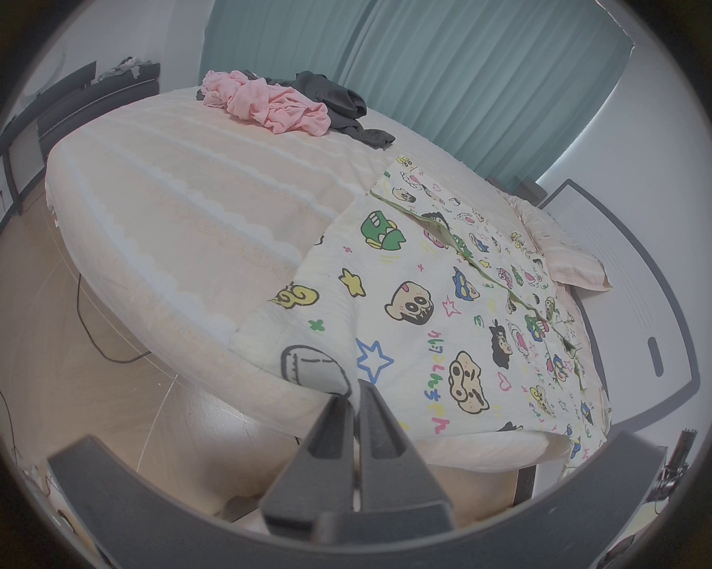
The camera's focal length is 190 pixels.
<question>Find which of the point at (262, 148) and the point at (484, 234) lies farther from the camera.</question>
<answer>point at (484, 234)</answer>
<question>Quick sanity check: the point at (497, 147) more than 270 cm out from the camera?</question>
<answer>no</answer>
<question>What's the range from the camera to the point at (454, 147) (centimetres)? Leave out the unit.</question>
<answer>119.1</answer>
<question>Estimate the camera's range to the point at (259, 234). Use centimetres. Leave out the unit.</question>
<answer>14.9</answer>
